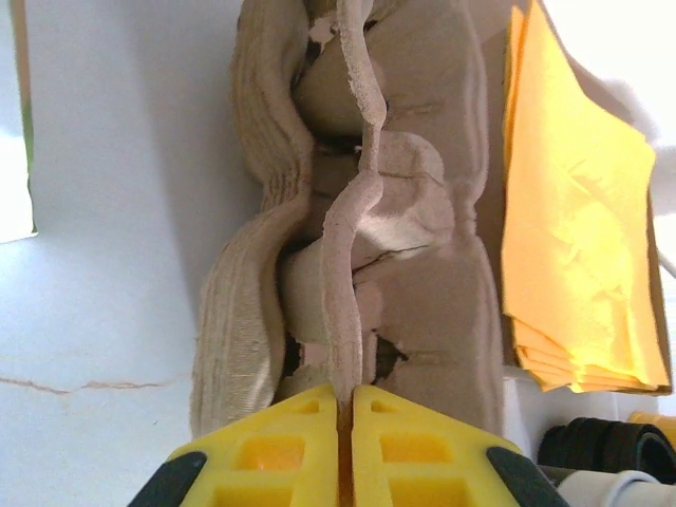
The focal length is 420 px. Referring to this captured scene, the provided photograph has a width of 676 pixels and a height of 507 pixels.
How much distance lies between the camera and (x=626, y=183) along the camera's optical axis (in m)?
0.324

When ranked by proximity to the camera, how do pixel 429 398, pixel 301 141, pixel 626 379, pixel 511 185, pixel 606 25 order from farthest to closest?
pixel 606 25 > pixel 626 379 > pixel 511 185 > pixel 429 398 > pixel 301 141

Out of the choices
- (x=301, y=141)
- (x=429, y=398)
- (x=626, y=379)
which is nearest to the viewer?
(x=301, y=141)

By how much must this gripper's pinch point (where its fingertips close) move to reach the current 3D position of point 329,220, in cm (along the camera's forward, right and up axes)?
(0.2, -0.4, 4.2)

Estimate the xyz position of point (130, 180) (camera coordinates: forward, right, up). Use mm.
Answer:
(165, -83, 29)

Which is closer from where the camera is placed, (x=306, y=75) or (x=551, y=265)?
(x=306, y=75)

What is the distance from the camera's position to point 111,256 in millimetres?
156

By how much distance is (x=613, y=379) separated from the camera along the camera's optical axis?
26.8cm

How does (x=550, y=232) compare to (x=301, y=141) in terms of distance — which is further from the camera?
(x=550, y=232)

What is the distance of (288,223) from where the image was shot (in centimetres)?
12.2

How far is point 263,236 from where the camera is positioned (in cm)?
11.8

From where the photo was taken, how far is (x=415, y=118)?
0.163 metres

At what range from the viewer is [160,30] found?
0.599 feet

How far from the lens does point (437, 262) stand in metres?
0.158

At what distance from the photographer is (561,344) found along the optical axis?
0.226 metres

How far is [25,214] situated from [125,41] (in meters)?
0.084

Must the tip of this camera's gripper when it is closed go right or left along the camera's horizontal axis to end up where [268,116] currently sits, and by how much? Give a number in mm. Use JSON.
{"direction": "left", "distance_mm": 24}

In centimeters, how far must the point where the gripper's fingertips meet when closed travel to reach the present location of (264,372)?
2.7

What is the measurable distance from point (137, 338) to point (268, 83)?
105 millimetres

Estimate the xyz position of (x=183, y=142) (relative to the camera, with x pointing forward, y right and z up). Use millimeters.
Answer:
(180, -68, 48)

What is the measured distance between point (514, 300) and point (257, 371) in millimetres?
136

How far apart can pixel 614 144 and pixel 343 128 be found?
11.49 inches

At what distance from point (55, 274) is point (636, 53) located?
398mm

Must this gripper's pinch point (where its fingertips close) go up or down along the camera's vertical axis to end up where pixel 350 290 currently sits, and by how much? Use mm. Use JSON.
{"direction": "up", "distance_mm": 27}

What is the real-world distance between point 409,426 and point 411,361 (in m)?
0.088

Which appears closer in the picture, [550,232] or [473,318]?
[473,318]

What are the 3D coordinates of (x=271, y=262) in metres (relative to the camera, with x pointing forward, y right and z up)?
(0.118, -0.019, -0.003)
